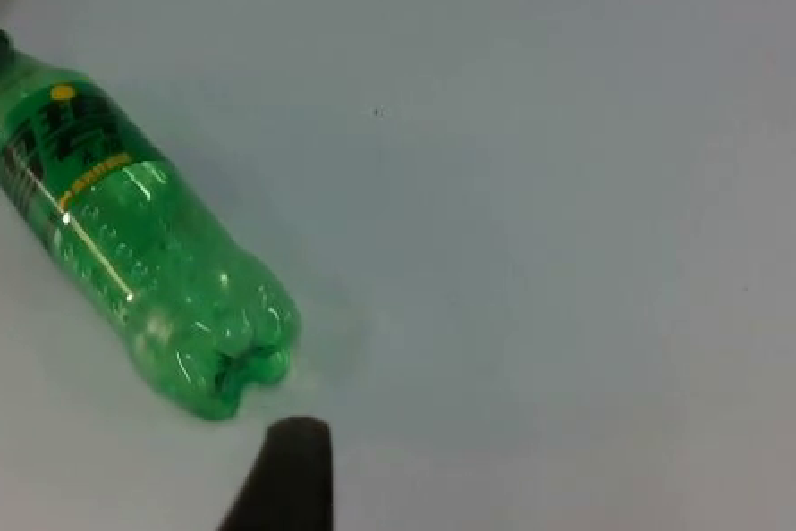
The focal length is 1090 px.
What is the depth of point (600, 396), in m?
0.435
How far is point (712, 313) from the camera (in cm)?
45.7
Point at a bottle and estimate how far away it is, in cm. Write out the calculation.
Location: (204, 319)
Edge pixels: (53, 259), (164, 159)
Size in the image = sqrt((164 - 53)^2 + (259 - 159)^2) = 149 px
Real size ≈ 6.2 cm
Distance from the camera = focal length * real size / size in the image = 1090 * 6.2 / 149 = 45.4 cm
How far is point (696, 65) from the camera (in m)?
0.548
